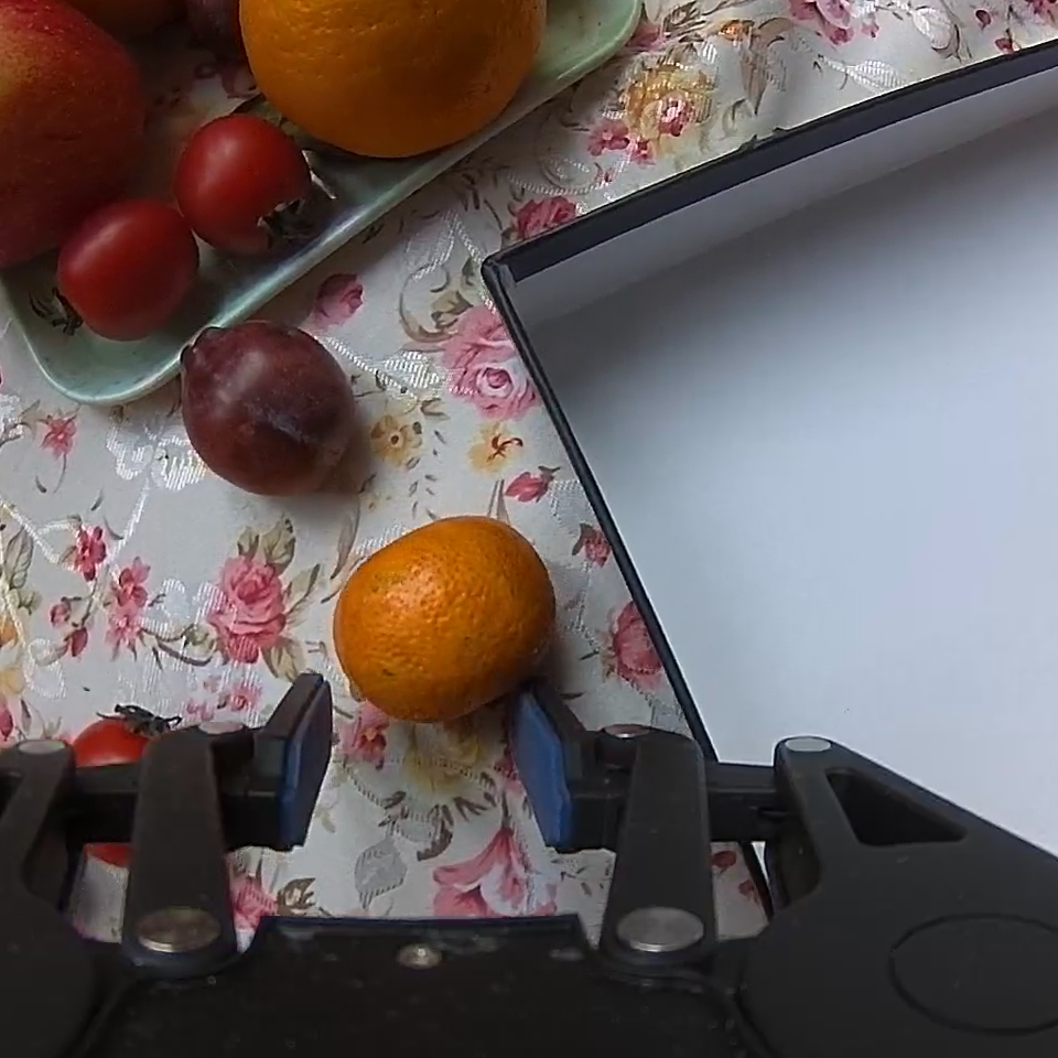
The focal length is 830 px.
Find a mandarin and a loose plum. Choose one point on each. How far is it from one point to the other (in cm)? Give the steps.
Mandarin: at (443, 616), depth ≈ 12.6 cm
Loose plum: at (267, 410), depth ≈ 16.1 cm
Gap across the image ≈ 4.9 cm
Depth gap = 16.1 - 12.6 = 3.5 cm
Straight-line distance = sqrt(gap across the image^2 + depth gap^2) = sqrt(4.9^2 + 3.5^2) = 6.0 cm
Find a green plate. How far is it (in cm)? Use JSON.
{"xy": [116, 371], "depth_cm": 19.6}
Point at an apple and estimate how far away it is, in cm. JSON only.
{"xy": [0, 123], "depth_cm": 14.6}
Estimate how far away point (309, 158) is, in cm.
19.4
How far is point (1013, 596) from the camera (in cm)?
15.2
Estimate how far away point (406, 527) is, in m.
0.181
